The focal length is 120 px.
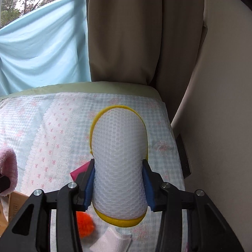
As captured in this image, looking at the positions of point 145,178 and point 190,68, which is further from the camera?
point 190,68

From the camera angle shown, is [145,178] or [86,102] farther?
[86,102]

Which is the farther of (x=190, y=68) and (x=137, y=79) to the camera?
(x=137, y=79)

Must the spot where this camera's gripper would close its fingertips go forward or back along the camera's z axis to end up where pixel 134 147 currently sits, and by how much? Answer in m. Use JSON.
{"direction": "back", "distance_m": 0.030}

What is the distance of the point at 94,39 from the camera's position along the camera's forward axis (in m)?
0.458

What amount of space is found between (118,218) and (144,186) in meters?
0.033

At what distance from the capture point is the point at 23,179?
264 mm

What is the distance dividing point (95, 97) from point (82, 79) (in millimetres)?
448

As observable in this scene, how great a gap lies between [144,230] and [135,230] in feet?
0.073

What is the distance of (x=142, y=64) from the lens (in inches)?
21.25

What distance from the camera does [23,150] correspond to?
33.0 cm

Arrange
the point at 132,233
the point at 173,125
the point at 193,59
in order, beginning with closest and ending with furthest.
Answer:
the point at 132,233, the point at 193,59, the point at 173,125

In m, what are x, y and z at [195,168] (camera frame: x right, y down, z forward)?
(0.336, 0.198, 0.473)

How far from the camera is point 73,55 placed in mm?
689

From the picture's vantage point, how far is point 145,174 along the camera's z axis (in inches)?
3.49

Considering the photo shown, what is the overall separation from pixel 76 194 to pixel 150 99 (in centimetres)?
52.7

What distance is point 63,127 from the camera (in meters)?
0.412

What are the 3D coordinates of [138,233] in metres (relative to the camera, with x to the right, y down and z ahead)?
(0.040, 0.273, 0.211)

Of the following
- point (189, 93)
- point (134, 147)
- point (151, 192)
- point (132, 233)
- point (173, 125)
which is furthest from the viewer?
point (173, 125)

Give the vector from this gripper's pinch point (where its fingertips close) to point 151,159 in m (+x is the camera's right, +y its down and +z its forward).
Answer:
(0.088, 0.058, 0.232)

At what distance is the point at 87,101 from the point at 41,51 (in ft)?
2.154

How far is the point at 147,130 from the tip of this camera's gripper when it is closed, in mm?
314

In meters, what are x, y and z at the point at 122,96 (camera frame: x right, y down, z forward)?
(-0.015, -0.137, 0.540)

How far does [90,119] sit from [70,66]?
594 mm

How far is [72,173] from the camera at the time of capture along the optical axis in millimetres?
273

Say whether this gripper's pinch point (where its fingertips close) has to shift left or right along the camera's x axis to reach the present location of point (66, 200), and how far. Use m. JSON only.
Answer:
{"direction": "left", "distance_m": 0.028}

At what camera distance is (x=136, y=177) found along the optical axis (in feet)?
0.284
